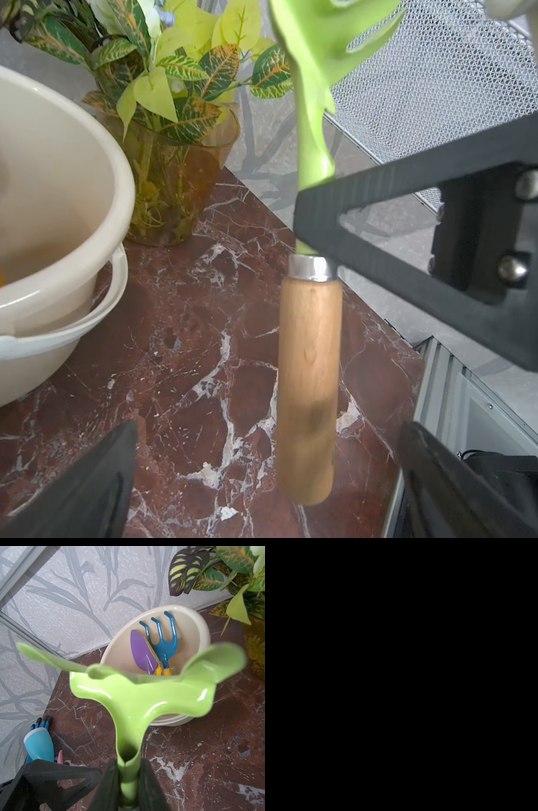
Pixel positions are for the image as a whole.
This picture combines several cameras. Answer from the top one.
How far apart are the fingertips and the green wooden-handled rake @ (310, 372)?
Answer:
~0.024 metres.
